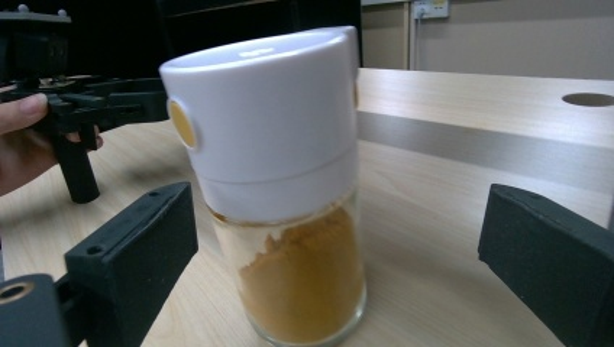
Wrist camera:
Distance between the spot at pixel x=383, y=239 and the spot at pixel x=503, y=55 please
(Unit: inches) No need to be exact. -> 51
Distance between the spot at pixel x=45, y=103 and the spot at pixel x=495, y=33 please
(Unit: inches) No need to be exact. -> 56
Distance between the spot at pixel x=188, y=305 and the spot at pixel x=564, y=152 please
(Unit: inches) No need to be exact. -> 15
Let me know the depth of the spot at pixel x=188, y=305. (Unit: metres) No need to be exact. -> 0.21
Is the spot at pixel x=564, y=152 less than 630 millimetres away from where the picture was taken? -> Yes.
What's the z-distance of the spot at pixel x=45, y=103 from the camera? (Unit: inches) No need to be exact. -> 12
